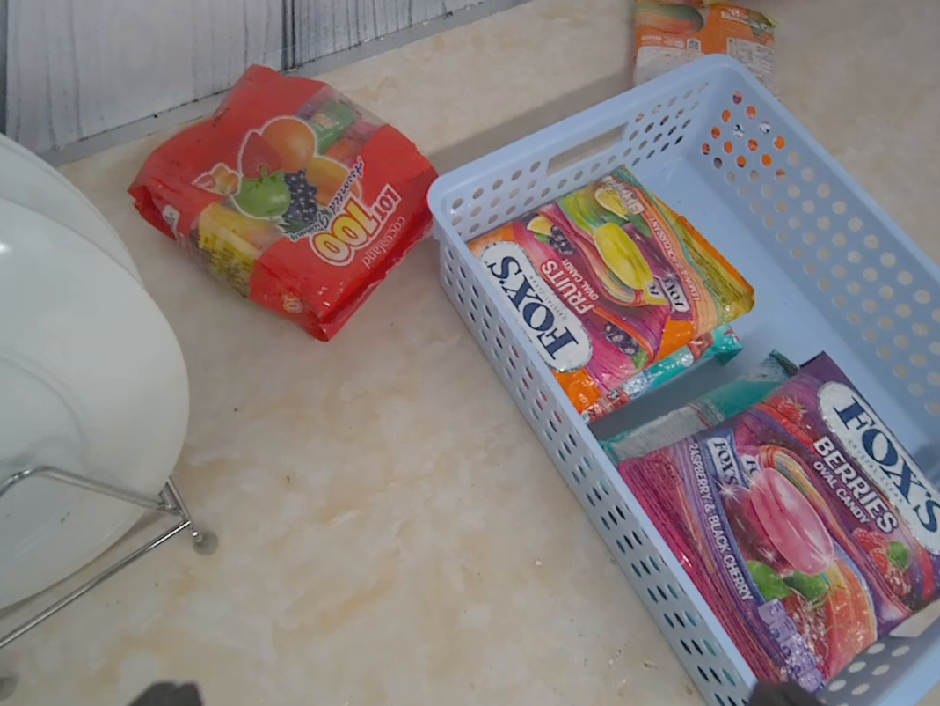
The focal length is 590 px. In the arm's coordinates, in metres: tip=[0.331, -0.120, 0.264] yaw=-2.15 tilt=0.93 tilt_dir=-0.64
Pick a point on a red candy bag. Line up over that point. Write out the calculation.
Red candy bag: pixel (287, 190)
Where the gripper would land: (418, 681)
Gap right in the picture: about -0.091 m
Gap up in the picture: about 0.260 m
Picture right, in the arm's axes = (cos(yaw), sin(yaw)) = (cos(-2.15), sin(-2.15)) = (-0.547, -0.837)
Picture up, in the arm's axes = (-sin(yaw), cos(yaw)) = (0.837, -0.547)
Move = gap right * picture right + gap up * picture up = -0.091 * (-0.547, -0.837) + 0.260 * (0.837, -0.547) = (0.267, -0.066) m
Goal = tip + move = (0.331, -0.120) + (0.267, -0.066) = (0.598, -0.186) m
Distance to move = sqrt(0.267^2 + (-0.066)^2) = 0.275 m
Lined up before moving (within 0.02 m)? 0.275 >= 0.02, so no
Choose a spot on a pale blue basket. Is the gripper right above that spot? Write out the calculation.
Pale blue basket: pixel (855, 297)
Where the gripper would land: (418, 681)
Gap right in the picture: about 0.287 m
Gap up in the picture: about 0.217 m
Picture right, in the arm's axes = (cos(yaw), sin(yaw)) = (cos(-2.15), sin(-2.15)) = (-0.547, -0.837)
Picture up, in the arm's axes = (-sin(yaw), cos(yaw)) = (0.837, -0.547)
Move = gap right * picture right + gap up * picture up = 0.287 * (-0.547, -0.837) + 0.217 * (0.837, -0.547) = (0.025, -0.359) m
Goal = tip + move = (0.331, -0.120) + (0.025, -0.359) = (0.356, -0.479) m
Distance to move = sqrt(0.025^2 + (-0.359)^2) = 0.360 m
Lined up (within 0.02 m)? 0.360 >= 0.02, so no
